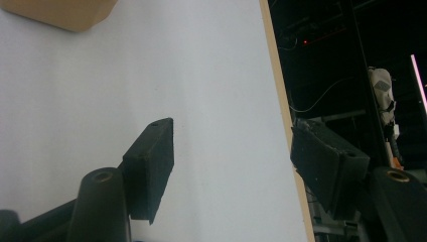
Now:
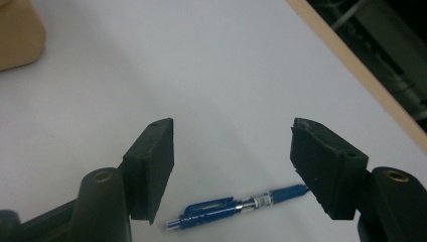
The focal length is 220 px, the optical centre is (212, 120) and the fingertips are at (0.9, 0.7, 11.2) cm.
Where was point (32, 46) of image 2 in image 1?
[89, 21]
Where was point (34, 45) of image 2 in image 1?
[91, 21]
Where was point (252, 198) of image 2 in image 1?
out of view
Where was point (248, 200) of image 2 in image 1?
out of view
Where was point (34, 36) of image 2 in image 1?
[99, 13]
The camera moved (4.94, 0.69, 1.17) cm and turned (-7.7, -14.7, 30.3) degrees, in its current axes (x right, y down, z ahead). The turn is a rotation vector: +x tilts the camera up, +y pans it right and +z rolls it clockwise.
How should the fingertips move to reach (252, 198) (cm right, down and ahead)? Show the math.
In image 1: out of view, so can't triangulate
Depth ≈ 18.8 cm
Right of the camera = (x − centre x) × depth / focal length = (252 − 212) × 18.8 / 220 = 3.4 cm
Down from the camera = (y − centre y) × depth / focal length = (198 − 120) × 18.8 / 220 = 6.7 cm
From the fingertips = (right, down, depth) − fingertips = (3.4, 6.7, 18.8) − (0.9, 0.7, 11.2) = (2.5, 6.0, 7.6) cm
Between the fingers? no
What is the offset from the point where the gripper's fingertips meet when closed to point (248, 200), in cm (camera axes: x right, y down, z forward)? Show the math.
In image 1: out of view, so can't triangulate
Depth ≈ 18.5 cm
Right of the camera = (x − centre x) × depth / focal length = (248 − 212) × 18.5 / 220 = 3.0 cm
Down from the camera = (y − centre y) × depth / focal length = (200 − 120) × 18.5 / 220 = 6.7 cm
From the fingertips = (right, down, depth) − fingertips = (3.0, 6.7, 18.5) − (0.9, 0.7, 11.2) = (2.1, 6.0, 7.3) cm
Between the fingers? no
